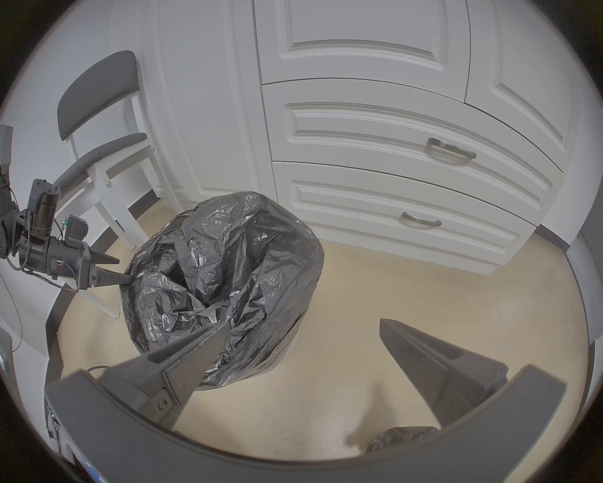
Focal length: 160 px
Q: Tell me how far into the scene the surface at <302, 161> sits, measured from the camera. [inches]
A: Its depth is about 14.3 in.
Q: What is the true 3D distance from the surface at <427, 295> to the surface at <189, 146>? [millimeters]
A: Straight line: 865 mm.
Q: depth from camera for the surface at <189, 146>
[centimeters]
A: Somewhere near 42.5 cm.
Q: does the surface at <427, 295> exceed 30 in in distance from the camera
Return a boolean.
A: False
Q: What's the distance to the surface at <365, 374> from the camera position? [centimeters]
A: Its depth is about 27.8 cm.
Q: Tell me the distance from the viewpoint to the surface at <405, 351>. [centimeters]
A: 6.3 cm from the camera.
